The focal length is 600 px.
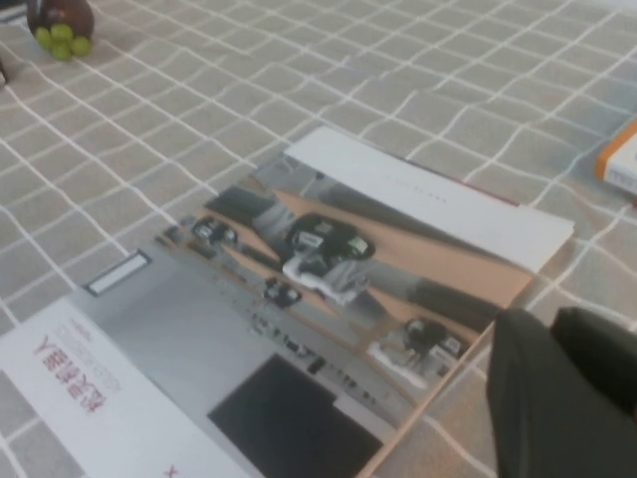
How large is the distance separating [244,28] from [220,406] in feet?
1.571

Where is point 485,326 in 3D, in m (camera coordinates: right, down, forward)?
(0.095, 0.044, 0.328)

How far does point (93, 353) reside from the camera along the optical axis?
347mm

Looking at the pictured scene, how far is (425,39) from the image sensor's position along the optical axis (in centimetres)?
59.9

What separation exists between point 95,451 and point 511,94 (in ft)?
1.347

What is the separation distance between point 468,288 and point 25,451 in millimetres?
252

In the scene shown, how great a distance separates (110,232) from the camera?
0.426 metres

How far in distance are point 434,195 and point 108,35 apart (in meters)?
0.460

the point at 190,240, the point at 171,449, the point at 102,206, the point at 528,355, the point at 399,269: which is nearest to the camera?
the point at 528,355

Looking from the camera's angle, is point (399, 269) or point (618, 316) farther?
point (399, 269)

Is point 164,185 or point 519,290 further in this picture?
point 164,185

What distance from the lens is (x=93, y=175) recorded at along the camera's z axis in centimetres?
48.0

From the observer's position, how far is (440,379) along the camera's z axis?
30.7 centimetres

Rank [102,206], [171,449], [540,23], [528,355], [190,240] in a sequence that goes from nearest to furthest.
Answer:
[528,355] < [171,449] < [190,240] < [102,206] < [540,23]

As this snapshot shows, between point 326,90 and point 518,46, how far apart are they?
185mm

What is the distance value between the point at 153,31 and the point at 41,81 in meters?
0.139

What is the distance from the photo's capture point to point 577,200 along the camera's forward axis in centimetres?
39.9

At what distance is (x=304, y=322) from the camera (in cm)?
34.5

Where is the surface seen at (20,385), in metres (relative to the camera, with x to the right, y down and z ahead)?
(-0.161, 0.078, 0.336)

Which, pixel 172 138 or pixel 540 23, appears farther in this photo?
pixel 540 23

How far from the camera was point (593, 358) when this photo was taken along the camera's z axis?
0.092m

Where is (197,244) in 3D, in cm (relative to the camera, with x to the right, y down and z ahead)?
(-7.6, -0.1, 40.6)

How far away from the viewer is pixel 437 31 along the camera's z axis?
23.99 inches
